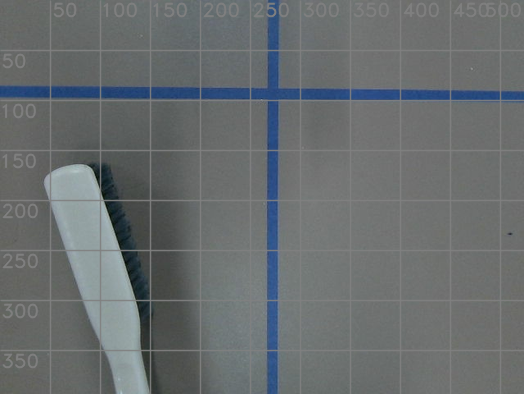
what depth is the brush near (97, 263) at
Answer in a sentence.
It's roughly 0.292 m from the lens.
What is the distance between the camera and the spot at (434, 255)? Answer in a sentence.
I'd estimate 0.362 m.
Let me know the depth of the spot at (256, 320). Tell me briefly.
Around 0.354 m.
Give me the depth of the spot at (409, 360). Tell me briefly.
0.366 m.
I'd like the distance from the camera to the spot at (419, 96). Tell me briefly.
About 0.352 m from the camera.
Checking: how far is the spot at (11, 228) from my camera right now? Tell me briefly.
Depth: 0.336 m.
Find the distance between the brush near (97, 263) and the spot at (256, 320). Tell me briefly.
approx 0.151 m
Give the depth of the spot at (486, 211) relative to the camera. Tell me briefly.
Close to 0.363 m.
